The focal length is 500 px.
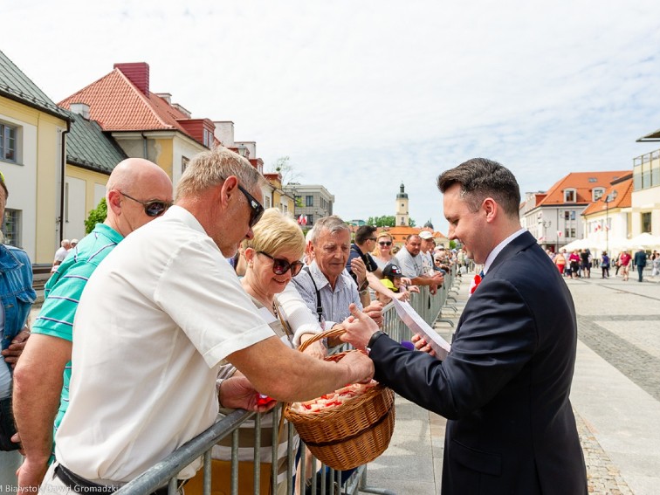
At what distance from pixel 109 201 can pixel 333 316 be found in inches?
80.1

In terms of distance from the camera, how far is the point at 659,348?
919 cm

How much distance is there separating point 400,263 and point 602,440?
4369 mm

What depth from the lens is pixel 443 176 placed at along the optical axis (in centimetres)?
215

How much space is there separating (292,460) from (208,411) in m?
0.88

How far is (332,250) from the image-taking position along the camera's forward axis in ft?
13.0

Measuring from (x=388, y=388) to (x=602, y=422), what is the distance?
424 centimetres

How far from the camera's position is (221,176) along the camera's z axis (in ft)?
5.58

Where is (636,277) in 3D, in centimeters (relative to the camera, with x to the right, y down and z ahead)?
(2268, 220, 3667)

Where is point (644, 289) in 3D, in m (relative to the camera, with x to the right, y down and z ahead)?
(15.65, 2.09, 24.66)

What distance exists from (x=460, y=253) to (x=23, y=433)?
135ft

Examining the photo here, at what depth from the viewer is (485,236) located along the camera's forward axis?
6.73 feet

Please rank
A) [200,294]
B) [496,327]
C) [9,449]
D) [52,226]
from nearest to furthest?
[200,294] → [496,327] → [9,449] → [52,226]

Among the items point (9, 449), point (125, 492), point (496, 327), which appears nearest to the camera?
point (125, 492)

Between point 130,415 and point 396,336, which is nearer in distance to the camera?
point 130,415

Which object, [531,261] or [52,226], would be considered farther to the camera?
[52,226]

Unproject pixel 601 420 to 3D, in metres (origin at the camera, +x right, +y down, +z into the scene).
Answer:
(2.87, 1.83, 5.25)

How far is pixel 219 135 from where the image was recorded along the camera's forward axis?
43.5m

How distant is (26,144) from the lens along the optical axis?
20.8 m

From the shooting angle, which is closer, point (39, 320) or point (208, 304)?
point (208, 304)

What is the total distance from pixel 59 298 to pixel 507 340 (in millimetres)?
1627

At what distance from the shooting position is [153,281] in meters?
1.33

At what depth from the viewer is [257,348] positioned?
1.36m
